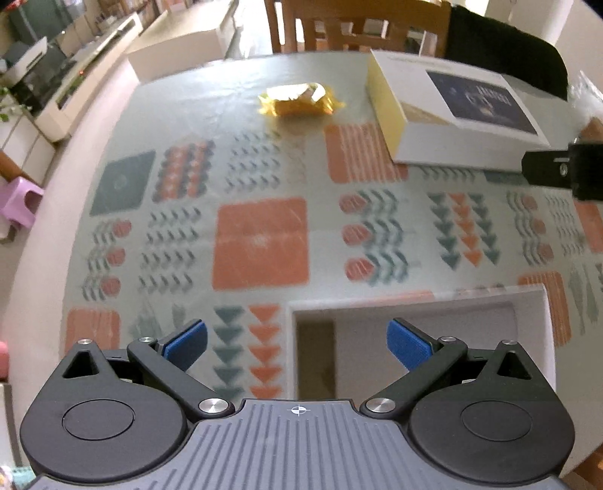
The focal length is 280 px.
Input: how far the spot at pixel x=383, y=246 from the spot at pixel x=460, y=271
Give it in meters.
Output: About 0.098 meters.
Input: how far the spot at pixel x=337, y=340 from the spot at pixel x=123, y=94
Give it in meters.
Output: About 2.529 meters.
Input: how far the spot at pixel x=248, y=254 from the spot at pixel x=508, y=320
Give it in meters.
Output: About 0.305 meters.
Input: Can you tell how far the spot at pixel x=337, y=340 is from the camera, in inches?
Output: I'd estimate 10.2 inches.
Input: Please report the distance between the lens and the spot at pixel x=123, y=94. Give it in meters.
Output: That's 1.714 meters.
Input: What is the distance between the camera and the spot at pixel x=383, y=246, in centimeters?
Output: Close to 30.0 centimeters.
